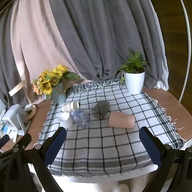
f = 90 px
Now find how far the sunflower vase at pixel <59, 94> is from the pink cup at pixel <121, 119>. 18.3 inches or so.
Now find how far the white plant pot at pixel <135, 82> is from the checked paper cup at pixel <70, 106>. 16.3 inches or so.
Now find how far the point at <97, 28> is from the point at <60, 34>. 11.6 inches or so.
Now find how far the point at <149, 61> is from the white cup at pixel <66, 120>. 24.2 inches or so.
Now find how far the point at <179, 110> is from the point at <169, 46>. 16.1 inches or so.
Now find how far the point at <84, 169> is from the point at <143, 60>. 27.5 inches or so.
